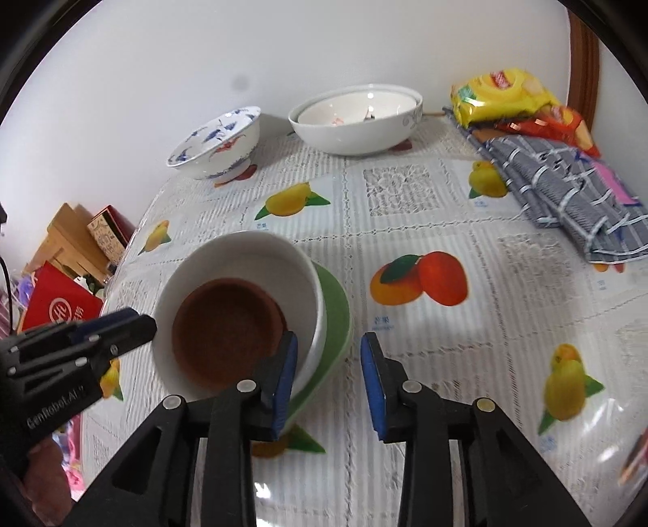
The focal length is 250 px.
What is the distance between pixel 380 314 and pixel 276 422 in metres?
0.136

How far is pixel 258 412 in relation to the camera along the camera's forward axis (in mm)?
68

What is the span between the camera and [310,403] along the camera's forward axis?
0.538 feet

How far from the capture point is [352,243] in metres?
0.235

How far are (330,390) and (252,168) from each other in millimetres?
355

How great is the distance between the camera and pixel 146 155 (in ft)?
1.408

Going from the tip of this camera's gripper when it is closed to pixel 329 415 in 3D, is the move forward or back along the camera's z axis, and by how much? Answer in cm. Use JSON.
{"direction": "forward", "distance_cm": 2.8}

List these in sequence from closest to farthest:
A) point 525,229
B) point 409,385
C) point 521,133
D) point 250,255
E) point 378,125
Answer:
point 409,385 → point 250,255 → point 525,229 → point 378,125 → point 521,133

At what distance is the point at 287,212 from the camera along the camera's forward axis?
0.276m

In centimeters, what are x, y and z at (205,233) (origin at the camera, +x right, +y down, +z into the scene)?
(-16.6, -5.7, 30.2)

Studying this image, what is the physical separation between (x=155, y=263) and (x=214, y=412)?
33.0cm

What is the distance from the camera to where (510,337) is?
0.496ft

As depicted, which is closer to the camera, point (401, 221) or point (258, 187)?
point (401, 221)

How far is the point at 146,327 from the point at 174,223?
283 millimetres

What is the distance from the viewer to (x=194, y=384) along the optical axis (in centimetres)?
12.4

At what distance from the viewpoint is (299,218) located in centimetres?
27.0

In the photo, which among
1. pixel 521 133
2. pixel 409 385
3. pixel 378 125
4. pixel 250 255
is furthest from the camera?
pixel 521 133

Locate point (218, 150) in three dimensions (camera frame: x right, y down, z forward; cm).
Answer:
(-15.4, -17.4, 28.8)

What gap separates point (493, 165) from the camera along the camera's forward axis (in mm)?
244

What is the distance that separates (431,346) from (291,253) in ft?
0.389

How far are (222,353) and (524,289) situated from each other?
0.781 ft

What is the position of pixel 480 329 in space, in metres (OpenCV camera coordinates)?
(0.116, 0.041, 0.162)

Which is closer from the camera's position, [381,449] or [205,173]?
[381,449]

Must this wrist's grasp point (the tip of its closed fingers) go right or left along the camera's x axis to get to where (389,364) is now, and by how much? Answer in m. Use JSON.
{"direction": "right", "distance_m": 0.022}

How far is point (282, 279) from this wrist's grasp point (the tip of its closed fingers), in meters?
0.057

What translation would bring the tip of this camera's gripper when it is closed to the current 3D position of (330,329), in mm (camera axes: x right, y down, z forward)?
(-1, -4, 19)

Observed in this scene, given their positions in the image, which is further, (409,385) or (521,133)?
(521,133)
